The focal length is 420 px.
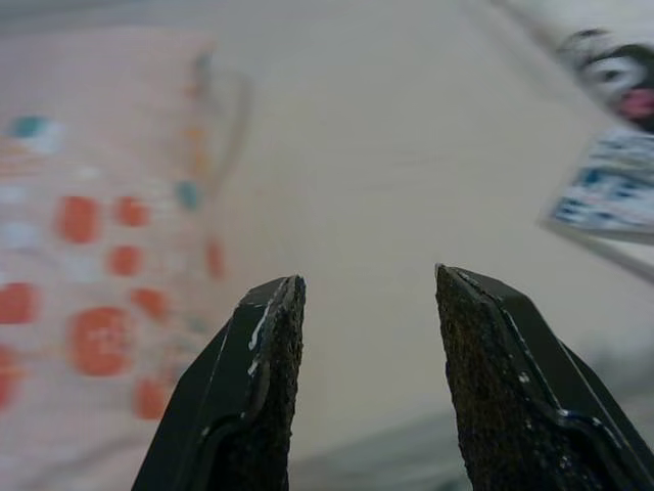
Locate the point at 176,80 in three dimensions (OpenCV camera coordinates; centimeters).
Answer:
(-16.1, -17.4, 43.2)

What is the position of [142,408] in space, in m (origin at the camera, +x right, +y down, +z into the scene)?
(-0.108, 0.093, 0.240)

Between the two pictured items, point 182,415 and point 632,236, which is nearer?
point 182,415

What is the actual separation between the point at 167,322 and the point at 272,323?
0.760ft

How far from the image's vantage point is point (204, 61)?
49.3cm

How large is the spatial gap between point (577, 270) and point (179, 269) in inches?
14.54

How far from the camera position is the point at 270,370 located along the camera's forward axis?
7.3cm

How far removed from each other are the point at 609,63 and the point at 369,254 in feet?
1.44

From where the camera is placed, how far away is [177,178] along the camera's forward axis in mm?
349

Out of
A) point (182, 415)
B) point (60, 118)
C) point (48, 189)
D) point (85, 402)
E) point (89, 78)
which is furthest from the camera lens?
point (89, 78)

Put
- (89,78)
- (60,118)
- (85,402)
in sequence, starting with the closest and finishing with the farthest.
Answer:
1. (85,402)
2. (60,118)
3. (89,78)

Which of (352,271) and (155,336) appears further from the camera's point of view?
(352,271)

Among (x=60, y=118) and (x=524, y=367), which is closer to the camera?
(x=524, y=367)

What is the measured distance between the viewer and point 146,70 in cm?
41.2

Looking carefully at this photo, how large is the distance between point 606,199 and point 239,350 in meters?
0.49

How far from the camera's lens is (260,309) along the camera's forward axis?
81mm

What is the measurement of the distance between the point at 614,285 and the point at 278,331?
1.399ft

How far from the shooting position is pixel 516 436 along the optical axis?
6.5cm

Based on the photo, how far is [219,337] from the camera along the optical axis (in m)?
0.07

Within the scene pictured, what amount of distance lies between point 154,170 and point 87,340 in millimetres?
151

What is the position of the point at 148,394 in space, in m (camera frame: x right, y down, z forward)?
(-0.108, 0.088, 0.248)

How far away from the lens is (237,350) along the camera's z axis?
7.1 cm

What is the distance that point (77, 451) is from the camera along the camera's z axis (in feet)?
0.68
